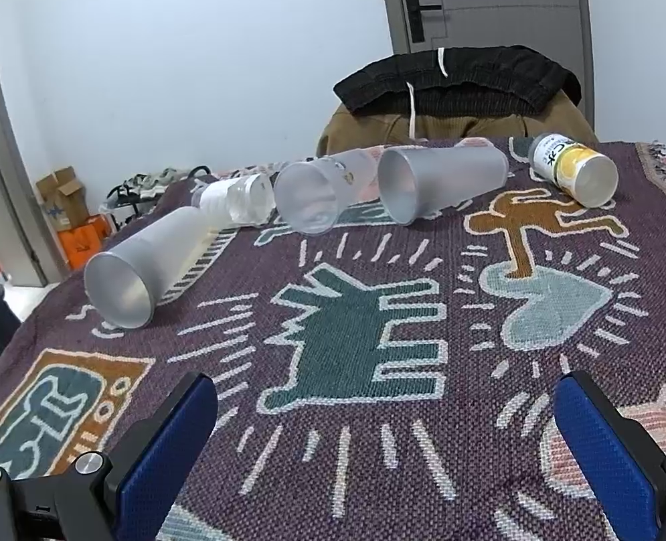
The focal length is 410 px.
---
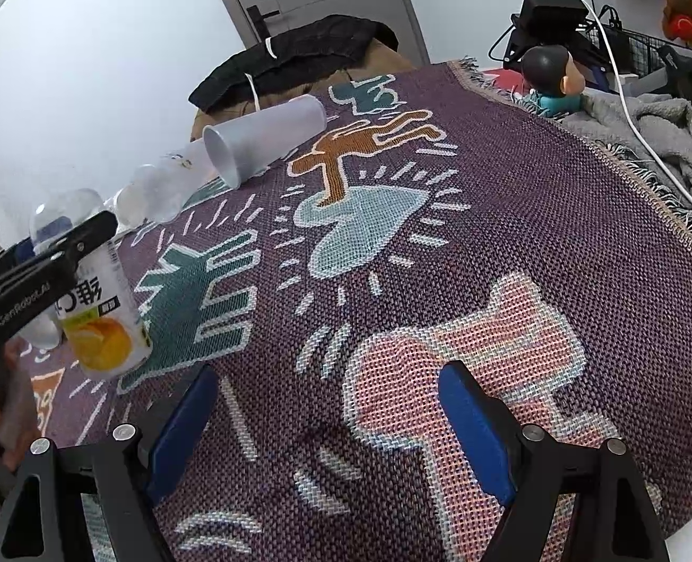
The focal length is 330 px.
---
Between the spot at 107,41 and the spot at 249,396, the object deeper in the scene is the spot at 107,41.
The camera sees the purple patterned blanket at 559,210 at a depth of 0.18 metres.
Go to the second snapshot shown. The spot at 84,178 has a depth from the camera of 1.55 metres.
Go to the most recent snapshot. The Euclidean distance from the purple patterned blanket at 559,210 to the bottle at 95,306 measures 0.30 metres.
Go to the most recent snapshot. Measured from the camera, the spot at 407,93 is 0.42 metres away.
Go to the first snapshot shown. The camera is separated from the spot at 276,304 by 0.37 metres.
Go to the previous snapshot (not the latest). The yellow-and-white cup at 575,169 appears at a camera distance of 0.38 metres.
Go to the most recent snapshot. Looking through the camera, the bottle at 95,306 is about 0.16 metres away.
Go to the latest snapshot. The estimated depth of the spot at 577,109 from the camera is 0.25 metres.
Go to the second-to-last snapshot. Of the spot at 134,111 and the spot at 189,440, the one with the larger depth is the spot at 134,111.
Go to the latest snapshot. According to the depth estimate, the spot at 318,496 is 0.12 metres from the camera.
